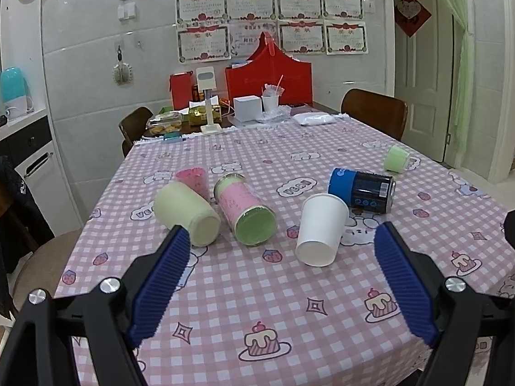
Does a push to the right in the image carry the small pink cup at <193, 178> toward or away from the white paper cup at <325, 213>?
Toward.
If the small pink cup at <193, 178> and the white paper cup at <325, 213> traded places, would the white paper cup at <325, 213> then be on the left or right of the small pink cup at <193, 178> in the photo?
Left.
